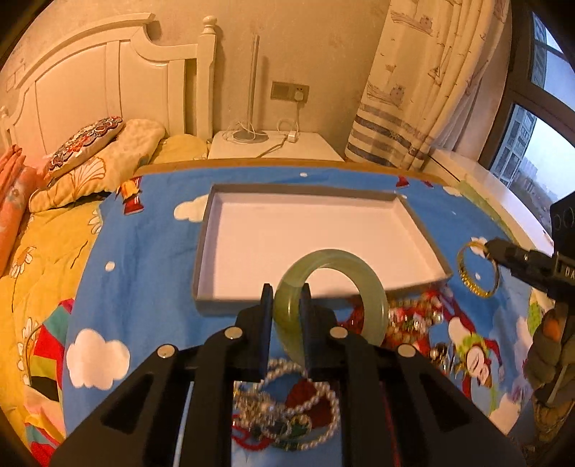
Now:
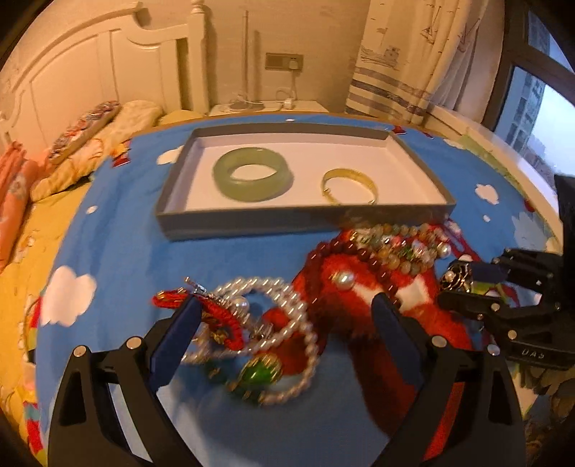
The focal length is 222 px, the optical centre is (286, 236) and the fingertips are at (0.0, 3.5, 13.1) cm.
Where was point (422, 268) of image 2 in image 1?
[419, 337]
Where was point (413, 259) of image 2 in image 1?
[412, 331]
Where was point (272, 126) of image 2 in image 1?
[290, 189]
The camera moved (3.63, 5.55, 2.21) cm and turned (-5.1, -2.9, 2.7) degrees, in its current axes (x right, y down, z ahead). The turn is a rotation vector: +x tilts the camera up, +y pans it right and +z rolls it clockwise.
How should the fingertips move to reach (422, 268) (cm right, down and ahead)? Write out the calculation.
In image 1: (419, 337)
Lens distortion: too large to triangulate
Depth by eye ≈ 16.3 cm
Right of the camera ≈ 11.6 cm
Down from the camera ≈ 2.7 cm
From the fingertips = (right, down, depth) − fingertips = (11.6, 2.7, 16.3) − (0.0, 3.5, 13.1) = (11.6, -0.8, 3.2) cm
If I closed now, would that point be between the fingertips? no
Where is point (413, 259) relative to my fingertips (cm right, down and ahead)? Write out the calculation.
In image 1: (412, 331)
Lens distortion: too large to triangulate
Depth by eye ≈ 16.4 cm
Right of the camera ≈ 10.7 cm
Down from the camera ≈ 1.9 cm
From the fingertips = (right, down, depth) − fingertips = (10.7, 1.9, 16.4) − (0.0, 3.5, 13.1) = (10.7, -1.6, 3.3) cm
If I closed now, would that point be between the fingertips? no
